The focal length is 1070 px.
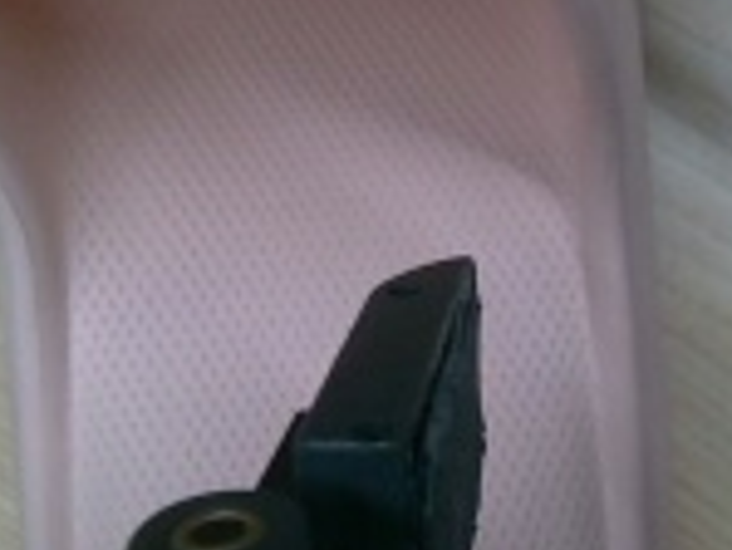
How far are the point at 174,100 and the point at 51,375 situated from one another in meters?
0.041

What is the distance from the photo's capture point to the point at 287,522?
0.238ft

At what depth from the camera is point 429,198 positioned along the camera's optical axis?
151 millimetres

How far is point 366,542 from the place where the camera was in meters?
0.075

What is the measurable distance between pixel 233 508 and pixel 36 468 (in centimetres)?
8.5

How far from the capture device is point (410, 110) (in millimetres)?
155

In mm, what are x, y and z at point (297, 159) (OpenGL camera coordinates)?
(-9, 16, -155)

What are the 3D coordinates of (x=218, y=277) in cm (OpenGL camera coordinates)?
(-1.9, 0.0, -15.2)

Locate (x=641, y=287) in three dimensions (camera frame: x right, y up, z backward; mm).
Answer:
(38, -2, -144)

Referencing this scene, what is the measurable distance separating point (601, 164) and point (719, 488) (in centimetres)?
6.0

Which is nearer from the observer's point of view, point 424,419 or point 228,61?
point 424,419

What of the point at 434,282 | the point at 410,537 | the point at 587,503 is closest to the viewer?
the point at 410,537

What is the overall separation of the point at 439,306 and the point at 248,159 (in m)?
0.069

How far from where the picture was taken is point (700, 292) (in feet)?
0.559

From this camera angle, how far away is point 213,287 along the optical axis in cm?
15.2

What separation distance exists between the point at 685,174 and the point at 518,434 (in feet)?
0.194

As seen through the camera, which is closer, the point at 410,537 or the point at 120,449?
the point at 410,537

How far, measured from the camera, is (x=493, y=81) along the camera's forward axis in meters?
0.154

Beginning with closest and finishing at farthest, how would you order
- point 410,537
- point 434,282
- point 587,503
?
point 410,537 < point 434,282 < point 587,503

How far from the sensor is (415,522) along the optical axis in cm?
7.4

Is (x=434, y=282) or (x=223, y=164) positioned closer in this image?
(x=434, y=282)

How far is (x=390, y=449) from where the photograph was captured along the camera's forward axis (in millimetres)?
74

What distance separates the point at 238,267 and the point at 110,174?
22mm
